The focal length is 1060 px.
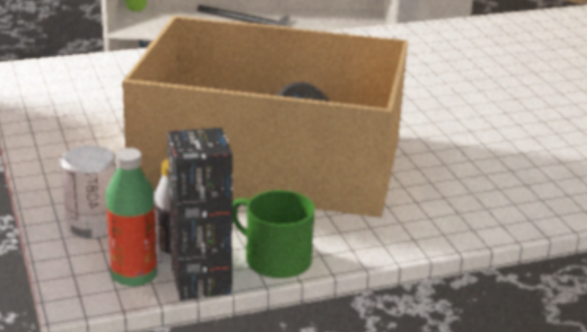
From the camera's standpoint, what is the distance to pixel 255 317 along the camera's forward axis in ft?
8.543

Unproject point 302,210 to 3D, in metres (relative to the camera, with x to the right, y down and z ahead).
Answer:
(0.013, 0.059, 1.408)

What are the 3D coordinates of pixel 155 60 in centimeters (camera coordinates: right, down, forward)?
(-21.1, -16.0, 161.6)

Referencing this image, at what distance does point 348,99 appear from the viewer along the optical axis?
1.716 metres

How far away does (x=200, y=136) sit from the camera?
4.184ft

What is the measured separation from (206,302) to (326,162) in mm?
285

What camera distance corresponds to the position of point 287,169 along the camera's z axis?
1.503 meters

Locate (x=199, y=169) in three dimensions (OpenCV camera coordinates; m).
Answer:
(-0.110, 0.004, 1.238)

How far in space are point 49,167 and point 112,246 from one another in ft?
1.074

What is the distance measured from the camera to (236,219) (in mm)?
1427

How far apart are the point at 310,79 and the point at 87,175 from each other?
0.466m

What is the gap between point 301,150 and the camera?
148.5cm

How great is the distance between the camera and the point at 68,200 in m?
1.418

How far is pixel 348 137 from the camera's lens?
1.462 m

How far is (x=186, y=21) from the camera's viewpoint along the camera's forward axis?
170.3 cm
